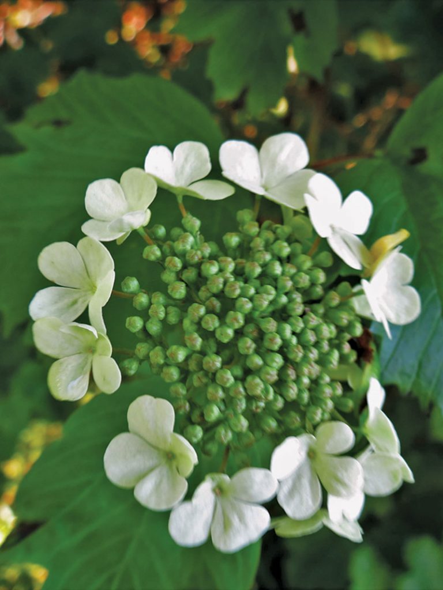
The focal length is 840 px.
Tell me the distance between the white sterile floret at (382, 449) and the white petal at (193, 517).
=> About 0.037 meters
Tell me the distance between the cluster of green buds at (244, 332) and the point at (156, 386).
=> About 0.036 meters
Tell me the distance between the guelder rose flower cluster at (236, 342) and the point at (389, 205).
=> About 0.052 meters
